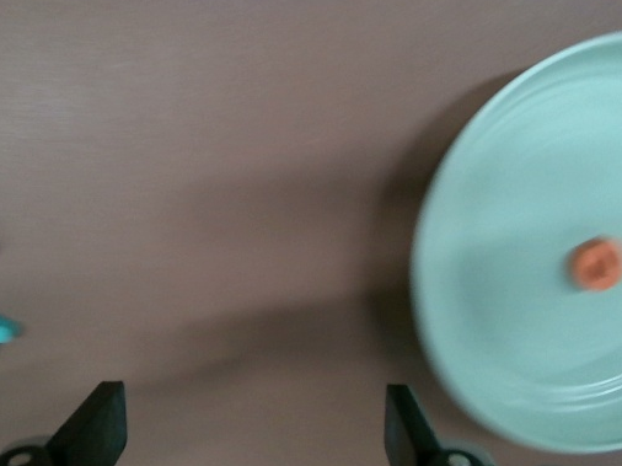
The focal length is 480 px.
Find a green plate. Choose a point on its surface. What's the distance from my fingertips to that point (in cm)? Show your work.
Where the fingertips would meet: at (259, 397), depth ≈ 16.4 cm
Green plate: at (510, 173), depth ≈ 22.7 cm
Forward = object depth - fingertip depth = 22.7 - 16.4 = 6.3 cm
Right of the fingertips ≈ 11.6 cm
Down from the fingertips ≈ -8.4 cm
Straight-line distance = √(forward² + right² + down²) = √(6.3² + 11.6² + (-8.4)²) = 15.6 cm
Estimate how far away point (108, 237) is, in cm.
22.1
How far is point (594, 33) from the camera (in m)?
0.226
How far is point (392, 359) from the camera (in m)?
0.245
